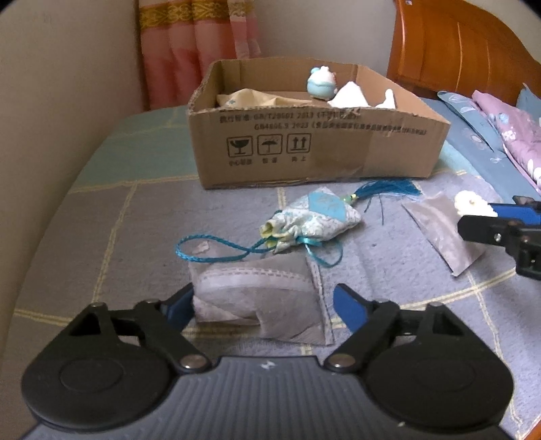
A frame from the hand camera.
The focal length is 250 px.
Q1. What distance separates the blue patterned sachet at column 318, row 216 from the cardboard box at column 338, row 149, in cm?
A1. ~7.3 centimeters

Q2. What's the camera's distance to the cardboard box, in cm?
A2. ~20.7 centimeters

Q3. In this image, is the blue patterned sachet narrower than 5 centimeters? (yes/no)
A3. Yes

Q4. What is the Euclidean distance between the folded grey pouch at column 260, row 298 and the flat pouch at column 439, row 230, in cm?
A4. ~16.2 centimeters

